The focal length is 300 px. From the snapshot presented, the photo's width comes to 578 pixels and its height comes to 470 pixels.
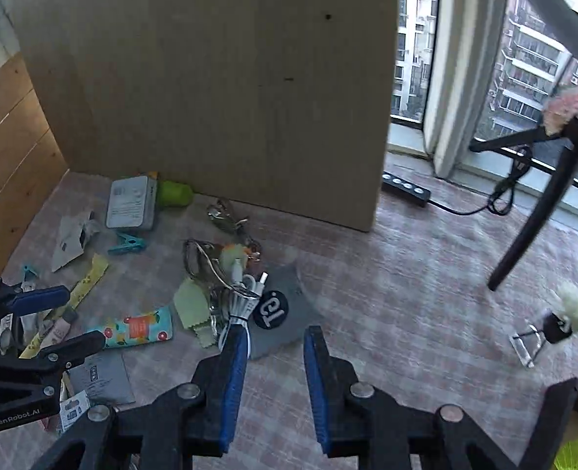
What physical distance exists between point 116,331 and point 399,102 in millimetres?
422

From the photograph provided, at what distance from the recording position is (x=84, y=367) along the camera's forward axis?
25.1cm

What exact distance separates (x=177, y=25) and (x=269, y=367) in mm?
319

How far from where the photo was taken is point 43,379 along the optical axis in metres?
0.117

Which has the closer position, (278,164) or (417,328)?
(417,328)

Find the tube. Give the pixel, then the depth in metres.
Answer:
(137,331), 0.268 metres

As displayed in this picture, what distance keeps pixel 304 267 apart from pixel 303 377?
10.6 centimetres

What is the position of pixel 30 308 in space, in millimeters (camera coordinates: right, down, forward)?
(-203, 54, 167)

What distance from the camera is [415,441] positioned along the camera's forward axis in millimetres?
60

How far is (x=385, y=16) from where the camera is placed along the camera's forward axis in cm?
15.8

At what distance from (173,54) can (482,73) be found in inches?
11.60

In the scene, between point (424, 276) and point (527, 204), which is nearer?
point (424, 276)

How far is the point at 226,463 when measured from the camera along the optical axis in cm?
20.0

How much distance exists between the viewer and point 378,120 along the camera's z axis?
0.218 metres

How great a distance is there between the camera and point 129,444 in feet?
0.180

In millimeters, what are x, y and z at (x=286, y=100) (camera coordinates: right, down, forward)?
(-1, -113, 236)

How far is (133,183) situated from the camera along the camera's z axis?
13.19 inches

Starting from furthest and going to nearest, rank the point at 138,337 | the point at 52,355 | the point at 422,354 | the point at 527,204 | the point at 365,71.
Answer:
the point at 527,204
the point at 138,337
the point at 422,354
the point at 365,71
the point at 52,355
